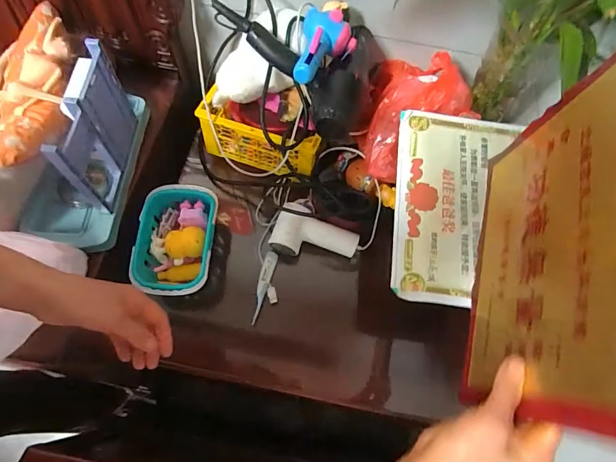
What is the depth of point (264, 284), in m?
0.670
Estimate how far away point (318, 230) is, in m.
0.670
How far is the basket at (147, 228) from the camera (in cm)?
65.7
